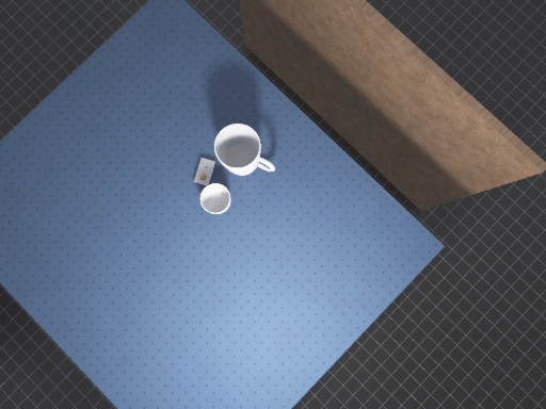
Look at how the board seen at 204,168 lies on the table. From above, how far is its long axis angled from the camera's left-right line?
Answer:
74 degrees
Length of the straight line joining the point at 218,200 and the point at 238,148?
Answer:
13.2 centimetres
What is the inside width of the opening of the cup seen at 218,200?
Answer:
6.4 centimetres
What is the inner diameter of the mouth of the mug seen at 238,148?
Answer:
9.2 centimetres
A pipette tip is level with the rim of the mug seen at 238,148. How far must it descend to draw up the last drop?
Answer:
12.4 centimetres
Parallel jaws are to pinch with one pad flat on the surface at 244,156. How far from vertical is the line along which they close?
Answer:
0 degrees
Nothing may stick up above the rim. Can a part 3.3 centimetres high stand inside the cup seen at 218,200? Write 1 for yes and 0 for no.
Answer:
1
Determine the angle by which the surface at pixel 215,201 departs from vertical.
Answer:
89 degrees
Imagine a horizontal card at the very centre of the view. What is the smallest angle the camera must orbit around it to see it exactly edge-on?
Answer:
84 degrees
